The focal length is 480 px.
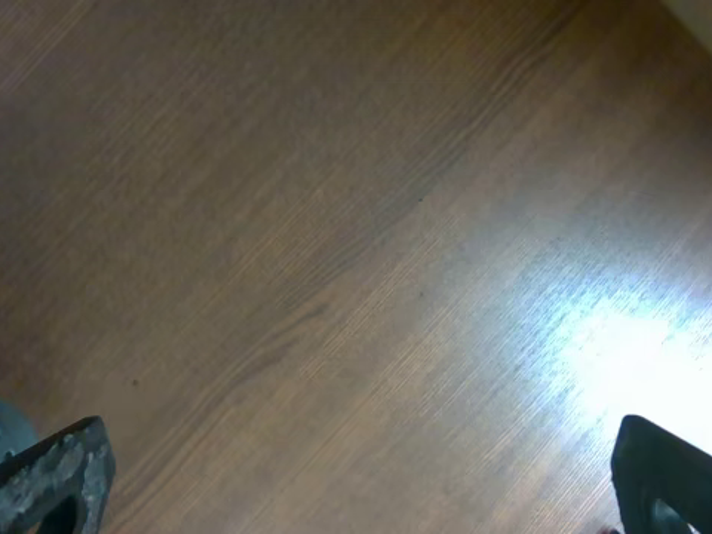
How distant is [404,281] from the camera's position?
0.380m

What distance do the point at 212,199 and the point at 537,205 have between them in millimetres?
256

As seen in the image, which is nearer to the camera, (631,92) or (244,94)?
(244,94)

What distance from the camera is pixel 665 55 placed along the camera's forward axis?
0.391m

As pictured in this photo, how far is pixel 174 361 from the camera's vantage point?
1.208ft

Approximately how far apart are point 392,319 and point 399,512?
0.518ft

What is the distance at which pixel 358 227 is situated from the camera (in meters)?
0.376

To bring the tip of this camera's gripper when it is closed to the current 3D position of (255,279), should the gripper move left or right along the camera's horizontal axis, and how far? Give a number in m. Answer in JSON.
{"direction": "left", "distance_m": 0.078}

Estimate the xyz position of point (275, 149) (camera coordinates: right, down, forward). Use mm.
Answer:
(-61, -90, 368)

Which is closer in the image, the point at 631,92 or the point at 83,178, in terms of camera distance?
the point at 83,178

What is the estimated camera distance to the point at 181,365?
1.210 ft

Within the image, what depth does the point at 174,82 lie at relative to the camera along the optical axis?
1.180 feet

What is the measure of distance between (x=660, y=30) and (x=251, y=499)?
505 mm

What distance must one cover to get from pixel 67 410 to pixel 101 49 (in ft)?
0.882

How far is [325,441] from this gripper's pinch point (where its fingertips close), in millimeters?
305

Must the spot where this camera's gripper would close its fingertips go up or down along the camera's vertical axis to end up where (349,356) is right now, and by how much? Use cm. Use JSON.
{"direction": "down", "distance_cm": 3.6}

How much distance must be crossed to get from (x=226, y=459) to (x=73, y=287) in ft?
0.569

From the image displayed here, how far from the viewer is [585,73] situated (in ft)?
1.265

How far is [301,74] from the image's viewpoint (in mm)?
367

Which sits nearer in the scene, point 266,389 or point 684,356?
point 266,389

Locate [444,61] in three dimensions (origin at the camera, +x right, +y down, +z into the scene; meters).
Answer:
(0.070, -0.162, 0.376)

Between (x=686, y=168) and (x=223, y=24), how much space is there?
0.393 meters

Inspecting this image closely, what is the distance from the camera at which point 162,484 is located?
37.1 centimetres

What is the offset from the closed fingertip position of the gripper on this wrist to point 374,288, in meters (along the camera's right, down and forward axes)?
(0.013, -0.018, 0.284)

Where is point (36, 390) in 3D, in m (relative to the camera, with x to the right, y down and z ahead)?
(-0.238, 0.092, 0.360)
